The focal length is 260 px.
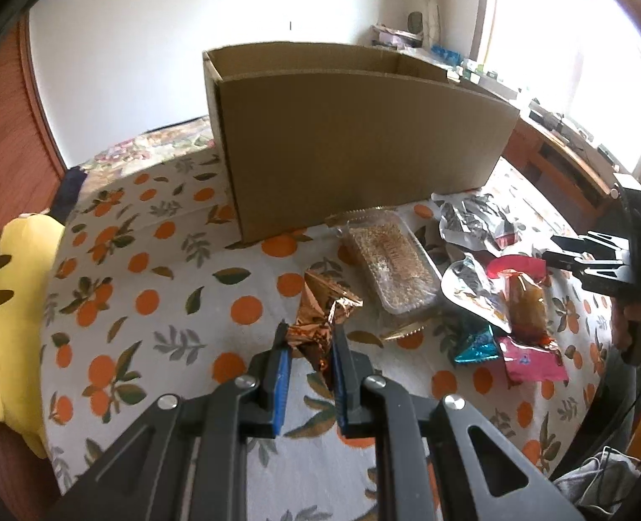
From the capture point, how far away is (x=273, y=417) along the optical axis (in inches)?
2.61

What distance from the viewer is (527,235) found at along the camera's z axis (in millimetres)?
236

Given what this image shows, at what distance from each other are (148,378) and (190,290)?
0.224 ft

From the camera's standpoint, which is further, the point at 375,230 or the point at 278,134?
the point at 375,230

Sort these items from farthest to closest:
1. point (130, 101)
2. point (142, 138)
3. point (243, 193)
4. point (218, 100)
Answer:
point (130, 101), point (142, 138), point (243, 193), point (218, 100)

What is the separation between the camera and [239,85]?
9.6 centimetres

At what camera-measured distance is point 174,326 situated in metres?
0.14

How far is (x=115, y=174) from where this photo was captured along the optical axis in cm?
63.3

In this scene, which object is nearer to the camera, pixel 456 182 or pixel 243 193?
pixel 243 193

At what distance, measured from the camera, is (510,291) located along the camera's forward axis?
15.7 centimetres

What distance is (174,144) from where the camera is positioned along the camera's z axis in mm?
803

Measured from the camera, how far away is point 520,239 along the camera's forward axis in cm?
23.1

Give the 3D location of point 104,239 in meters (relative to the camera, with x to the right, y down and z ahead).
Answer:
(-0.207, -0.022, 0.182)

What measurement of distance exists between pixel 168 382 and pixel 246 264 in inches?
3.88

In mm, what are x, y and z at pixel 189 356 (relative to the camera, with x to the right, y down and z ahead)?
(-79, 58, 134)

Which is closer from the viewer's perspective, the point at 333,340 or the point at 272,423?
the point at 272,423

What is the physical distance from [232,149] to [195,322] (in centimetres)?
10.8

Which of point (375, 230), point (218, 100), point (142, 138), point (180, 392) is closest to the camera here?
point (218, 100)

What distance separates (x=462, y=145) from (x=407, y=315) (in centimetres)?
16.9

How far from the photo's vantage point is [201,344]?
0.459ft

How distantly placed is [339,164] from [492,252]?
0.15 metres

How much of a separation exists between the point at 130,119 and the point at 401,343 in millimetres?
2048

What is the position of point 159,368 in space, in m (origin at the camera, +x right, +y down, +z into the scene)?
(-0.099, 0.066, 0.126)
